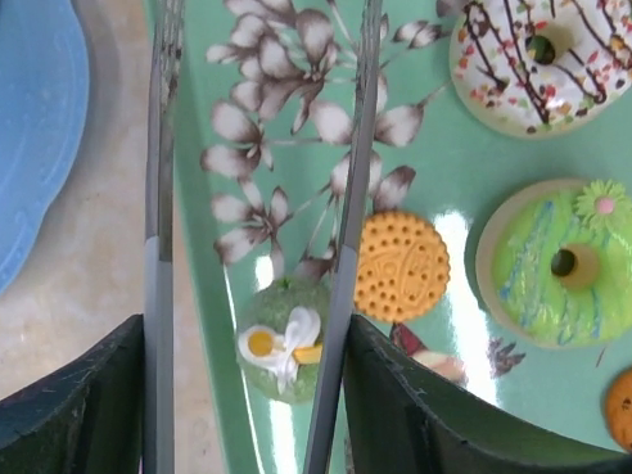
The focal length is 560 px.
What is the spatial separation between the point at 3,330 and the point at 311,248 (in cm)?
16.6

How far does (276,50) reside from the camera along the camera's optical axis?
0.253 metres

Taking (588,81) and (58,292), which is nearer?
(588,81)

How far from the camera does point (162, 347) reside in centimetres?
13.0

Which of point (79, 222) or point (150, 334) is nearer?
point (150, 334)

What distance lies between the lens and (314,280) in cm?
25.6

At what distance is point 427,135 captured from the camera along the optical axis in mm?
252

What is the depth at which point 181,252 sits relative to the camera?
263mm

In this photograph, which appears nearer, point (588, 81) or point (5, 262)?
point (588, 81)

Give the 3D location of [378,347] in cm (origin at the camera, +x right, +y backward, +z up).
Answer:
(1.3, -11.8, -2.3)

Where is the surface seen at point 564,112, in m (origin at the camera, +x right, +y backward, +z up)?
(0.093, -0.218, 0.047)

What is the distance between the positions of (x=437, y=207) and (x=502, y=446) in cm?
19.0

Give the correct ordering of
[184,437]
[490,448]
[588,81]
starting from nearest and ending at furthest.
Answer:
[490,448], [588,81], [184,437]

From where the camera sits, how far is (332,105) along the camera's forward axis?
0.830 ft

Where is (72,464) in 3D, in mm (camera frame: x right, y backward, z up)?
(-35, -75, -32)

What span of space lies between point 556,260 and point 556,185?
0.118ft

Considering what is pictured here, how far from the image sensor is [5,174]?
0.261m

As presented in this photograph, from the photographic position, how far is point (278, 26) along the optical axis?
0.252 m

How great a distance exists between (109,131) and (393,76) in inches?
5.36

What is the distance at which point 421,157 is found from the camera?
253mm

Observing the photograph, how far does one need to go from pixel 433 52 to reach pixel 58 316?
0.720 ft

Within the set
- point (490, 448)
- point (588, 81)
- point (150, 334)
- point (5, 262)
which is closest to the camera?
point (490, 448)

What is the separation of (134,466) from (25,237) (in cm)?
17.5
